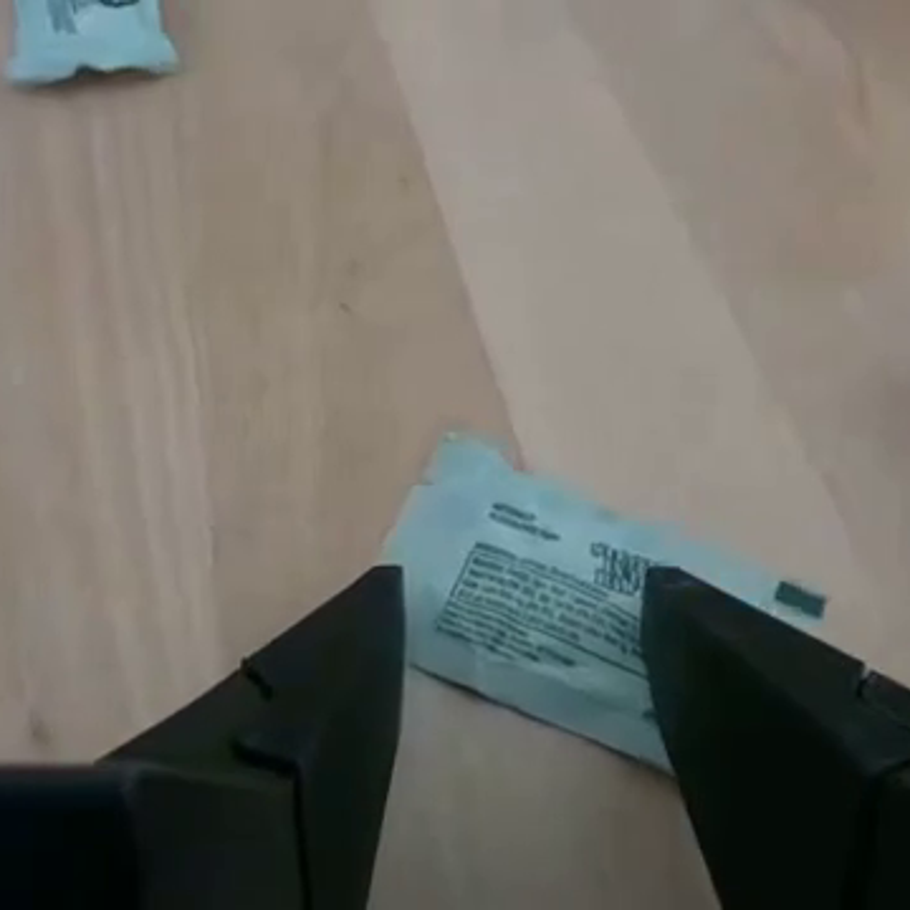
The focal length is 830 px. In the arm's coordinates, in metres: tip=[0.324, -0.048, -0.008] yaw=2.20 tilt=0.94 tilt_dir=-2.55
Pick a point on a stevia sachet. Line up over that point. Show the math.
Stevia sachet: at (602, 607)
Where the gripper would land: (511, 627)
Offset right in the image ~ 0.014 m
Offset up in the image ~ 0.004 m
Image right, in the arm's axes = (cos(yaw), sin(yaw)) = (cos(2.20), sin(2.20)) = (-0.589, 0.808)
Image up, in the arm's axes = (-sin(yaw), cos(yaw)) = (-0.808, -0.589)
Move = offset right * image right + offset up * image up = 0.014 * (-0.589, 0.808) + 0.004 * (-0.808, -0.589) = (-0.011, 0.009) m
Target = tip + move = (0.324, -0.048) + (-0.011, 0.009) = (0.313, -0.039) m
Length of the move = sqrt((-0.011)**2 + 0.009**2) = 0.014 m
Lined up before moving (within 0.02 m)? 0.014 < 0.02, so yes
